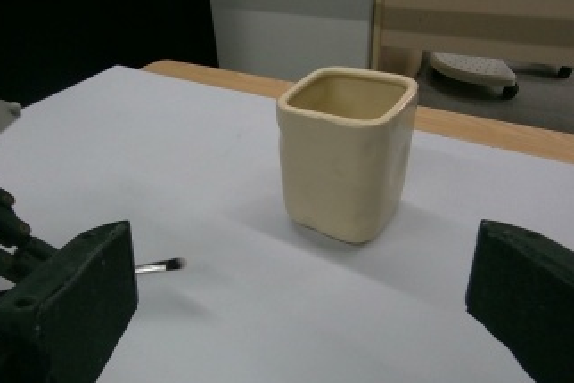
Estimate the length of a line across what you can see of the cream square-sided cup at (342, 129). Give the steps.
Actual size ~ 12.7 cm
Edge pixels: (327, 233), (352, 68)
Apparent size = sqrt((352 - 327)**2 + (233 - 68)**2) = 167 px
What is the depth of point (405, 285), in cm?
26.9
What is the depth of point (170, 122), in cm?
49.6
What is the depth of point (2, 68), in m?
1.20
